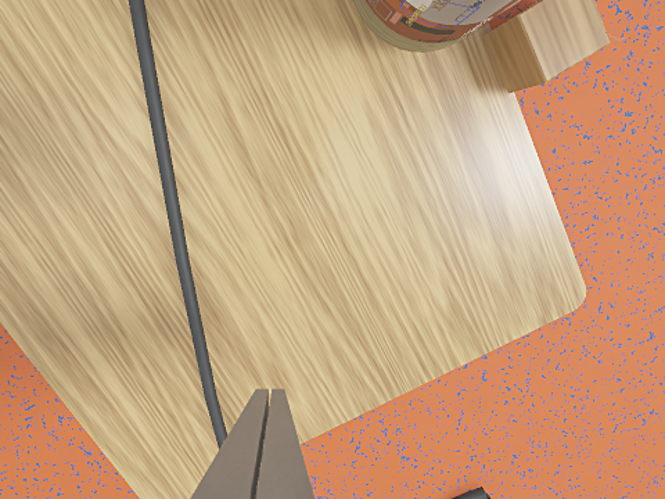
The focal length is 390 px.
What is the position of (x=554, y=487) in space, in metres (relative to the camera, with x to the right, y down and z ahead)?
(0.128, 0.138, 0.237)

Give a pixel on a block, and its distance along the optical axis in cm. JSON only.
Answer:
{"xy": [545, 42], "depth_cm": 15.1}

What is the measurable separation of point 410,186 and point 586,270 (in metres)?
0.102

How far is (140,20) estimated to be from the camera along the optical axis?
0.152m

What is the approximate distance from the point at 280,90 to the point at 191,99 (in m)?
0.039

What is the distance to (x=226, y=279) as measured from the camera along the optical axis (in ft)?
0.610

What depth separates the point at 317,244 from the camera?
0.187 m

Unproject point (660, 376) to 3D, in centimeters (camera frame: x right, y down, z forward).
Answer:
(17.8, 6.9, 22.6)

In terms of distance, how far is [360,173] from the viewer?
0.596 feet

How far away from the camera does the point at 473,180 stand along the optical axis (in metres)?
0.188

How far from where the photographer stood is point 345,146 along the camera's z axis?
0.178m

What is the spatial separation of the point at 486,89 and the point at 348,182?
0.073 meters

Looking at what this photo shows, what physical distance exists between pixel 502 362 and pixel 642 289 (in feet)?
0.260

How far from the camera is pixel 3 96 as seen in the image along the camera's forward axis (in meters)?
0.157

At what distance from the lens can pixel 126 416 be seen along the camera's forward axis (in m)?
0.197
